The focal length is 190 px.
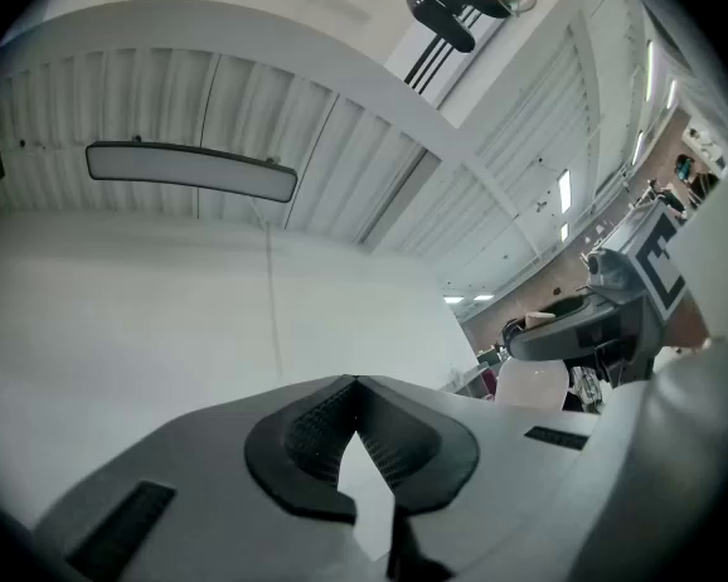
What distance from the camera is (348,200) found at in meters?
1.555

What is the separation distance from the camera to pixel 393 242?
2.233 meters

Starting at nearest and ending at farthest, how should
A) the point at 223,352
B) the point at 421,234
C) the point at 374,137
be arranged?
1. the point at 223,352
2. the point at 374,137
3. the point at 421,234

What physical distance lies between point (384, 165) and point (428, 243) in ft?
4.520

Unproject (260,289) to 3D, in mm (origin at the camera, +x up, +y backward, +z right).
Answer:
(7, -1140, -675)

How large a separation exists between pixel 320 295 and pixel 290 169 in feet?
2.817

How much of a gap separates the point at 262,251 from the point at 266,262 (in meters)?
0.116

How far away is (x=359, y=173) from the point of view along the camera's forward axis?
53.77 inches

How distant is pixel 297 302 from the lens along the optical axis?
4.063 ft

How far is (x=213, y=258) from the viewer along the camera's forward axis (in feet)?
3.485

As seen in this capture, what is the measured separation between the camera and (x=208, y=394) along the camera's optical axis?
68.4 cm

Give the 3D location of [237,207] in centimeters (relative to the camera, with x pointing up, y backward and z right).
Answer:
(65.3, -123.9, -99.5)

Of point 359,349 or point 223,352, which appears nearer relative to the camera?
point 223,352

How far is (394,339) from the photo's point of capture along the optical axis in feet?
4.961

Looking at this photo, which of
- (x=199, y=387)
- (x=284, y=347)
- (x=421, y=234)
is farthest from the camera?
(x=421, y=234)

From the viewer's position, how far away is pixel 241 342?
910 millimetres

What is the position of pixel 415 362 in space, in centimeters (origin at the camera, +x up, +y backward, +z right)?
(-58.1, -148.5, 41.5)

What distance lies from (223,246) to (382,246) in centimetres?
143.0

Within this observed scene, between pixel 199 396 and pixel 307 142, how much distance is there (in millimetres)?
1597

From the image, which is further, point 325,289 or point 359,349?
point 325,289

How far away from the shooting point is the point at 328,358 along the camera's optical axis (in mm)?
1128

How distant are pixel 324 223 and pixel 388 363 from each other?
1328 mm

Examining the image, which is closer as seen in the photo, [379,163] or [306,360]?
[306,360]
